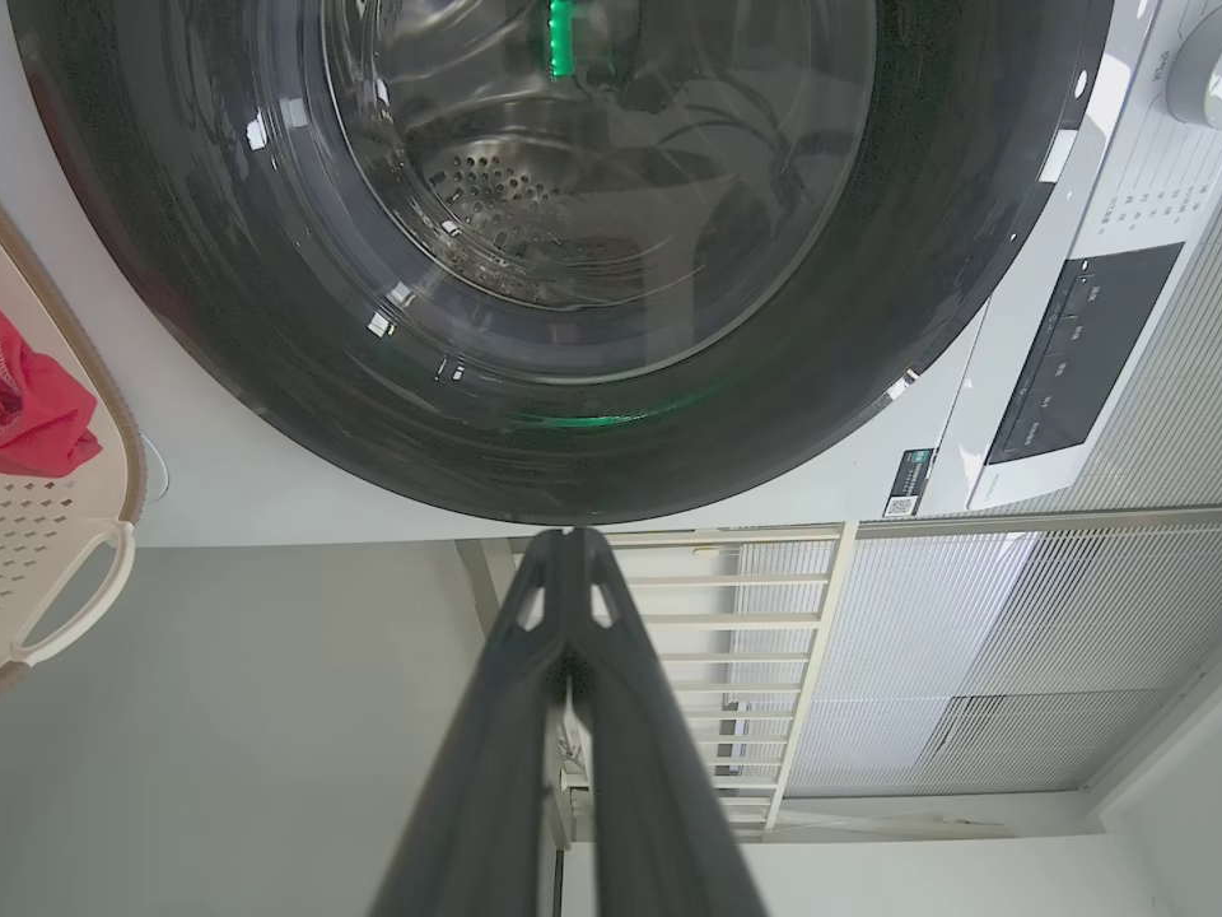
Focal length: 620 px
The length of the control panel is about 13.2 cm.
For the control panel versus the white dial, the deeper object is the control panel.
